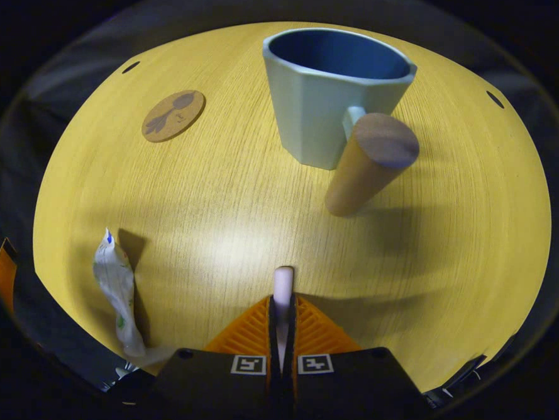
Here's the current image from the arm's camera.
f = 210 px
(1) Check whether the spot at 300,308 lies at a greater depth than the spot at 197,294.
Solution: Nope
(2) how far away is the spot at 193,194 from the pale pink toothbrush near 282,286
Measure in inches.
Solution: Looks like 4.3 inches.
(3) Kindly provide the distance between the spot at 197,294 and the spot at 300,308. Measure in inches.
Solution: It comes to 3.3 inches.
(4) The spot at 273,266 or the spot at 363,194: which one is farther away from the camera?
Solution: It's the spot at 273,266.
(5) How much distance lies between the spot at 293,172 and the spot at 363,194, point to point, in inches?
Solution: Roughly 3.2 inches.
